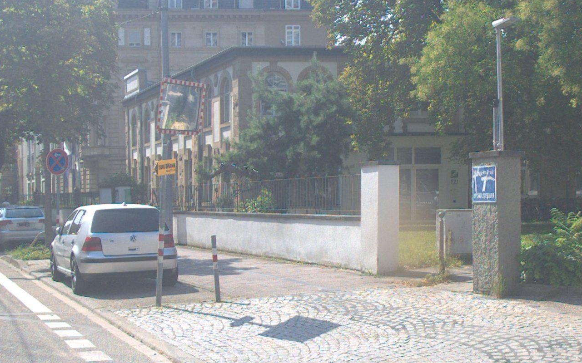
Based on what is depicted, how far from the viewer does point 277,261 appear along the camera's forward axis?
1610cm

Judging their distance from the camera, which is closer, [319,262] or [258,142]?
[319,262]

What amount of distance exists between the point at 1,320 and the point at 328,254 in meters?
6.69

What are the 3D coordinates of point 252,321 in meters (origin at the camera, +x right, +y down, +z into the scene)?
(-0.48, 1.67, 9.21)

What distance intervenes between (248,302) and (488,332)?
387 cm

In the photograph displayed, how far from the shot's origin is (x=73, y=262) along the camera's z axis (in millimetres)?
12104

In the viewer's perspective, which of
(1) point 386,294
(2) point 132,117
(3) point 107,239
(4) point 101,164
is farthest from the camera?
(4) point 101,164

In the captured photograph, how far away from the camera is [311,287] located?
11.7 metres

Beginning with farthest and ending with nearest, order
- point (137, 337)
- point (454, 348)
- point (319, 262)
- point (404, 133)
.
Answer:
point (404, 133), point (319, 262), point (137, 337), point (454, 348)

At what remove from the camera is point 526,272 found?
10.1 metres

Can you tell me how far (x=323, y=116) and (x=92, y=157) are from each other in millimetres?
39023

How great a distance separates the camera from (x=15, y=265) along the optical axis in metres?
19.1

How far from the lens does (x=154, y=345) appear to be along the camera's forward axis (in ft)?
26.4

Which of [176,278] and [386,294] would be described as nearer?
[386,294]

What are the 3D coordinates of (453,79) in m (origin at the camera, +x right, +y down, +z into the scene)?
(4.34, -2.61, 19.58)

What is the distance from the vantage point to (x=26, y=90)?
21113 mm

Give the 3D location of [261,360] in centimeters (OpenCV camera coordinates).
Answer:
(-29, 167, 716)

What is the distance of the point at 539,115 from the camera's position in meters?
18.5

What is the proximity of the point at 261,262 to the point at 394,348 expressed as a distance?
8856mm

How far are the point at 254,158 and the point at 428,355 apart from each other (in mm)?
20190

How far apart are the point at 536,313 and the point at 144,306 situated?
5378mm

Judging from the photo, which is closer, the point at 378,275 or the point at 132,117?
the point at 378,275

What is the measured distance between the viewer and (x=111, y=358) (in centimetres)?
718
